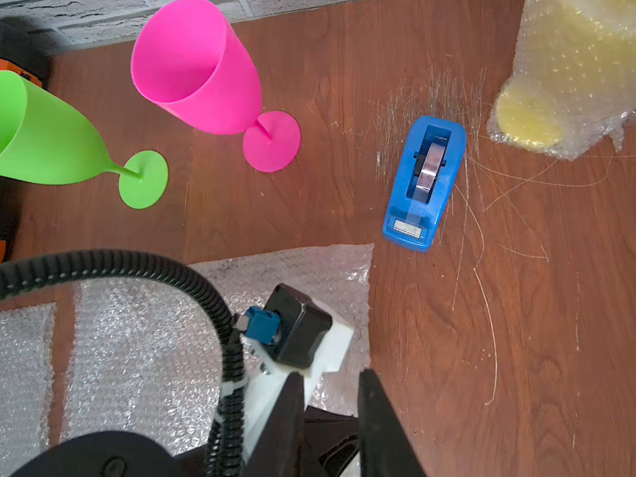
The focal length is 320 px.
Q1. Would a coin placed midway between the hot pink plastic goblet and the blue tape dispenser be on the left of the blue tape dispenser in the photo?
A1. yes

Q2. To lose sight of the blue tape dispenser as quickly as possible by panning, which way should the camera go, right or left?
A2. left

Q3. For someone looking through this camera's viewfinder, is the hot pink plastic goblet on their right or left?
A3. left

